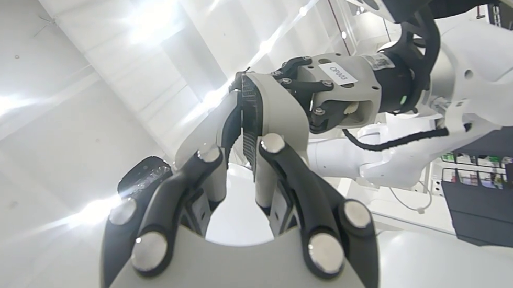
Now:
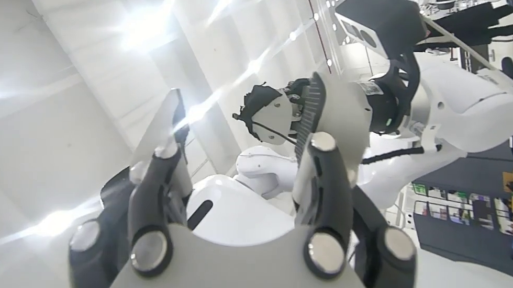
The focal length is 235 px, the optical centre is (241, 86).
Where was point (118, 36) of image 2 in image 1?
[128, 31]
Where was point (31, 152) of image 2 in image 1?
[63, 150]
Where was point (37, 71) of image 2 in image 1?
[57, 74]
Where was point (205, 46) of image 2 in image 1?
[214, 31]
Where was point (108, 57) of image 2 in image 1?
[121, 53]
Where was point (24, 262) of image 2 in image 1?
[72, 248]
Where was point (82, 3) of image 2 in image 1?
[89, 3]
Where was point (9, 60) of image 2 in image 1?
[30, 66]
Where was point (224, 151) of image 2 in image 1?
hidden
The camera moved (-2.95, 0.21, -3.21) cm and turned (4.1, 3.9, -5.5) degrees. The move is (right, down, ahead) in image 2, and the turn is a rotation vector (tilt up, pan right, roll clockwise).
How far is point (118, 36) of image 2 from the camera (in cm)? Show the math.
Same point in image 1: (128, 31)
Lens distortion: small
Corrected for the turn = (128, 31) rotated by (-4.1, -3.9, 5.5) degrees = (115, 35)
Disparity in x = 115 - 118 = -3 px, too small to triangulate
Depth by eye ≈ 293.5 cm
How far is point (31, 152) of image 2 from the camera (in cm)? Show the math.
Same point in image 1: (63, 150)
Lens distortion: small
Corrected for the turn = (63, 150) rotated by (-4.1, -3.9, 5.5) degrees = (26, 153)
Disparity in x = 26 - 31 = -5 px, too small to triangulate
Depth by eye ≈ 247.0 cm
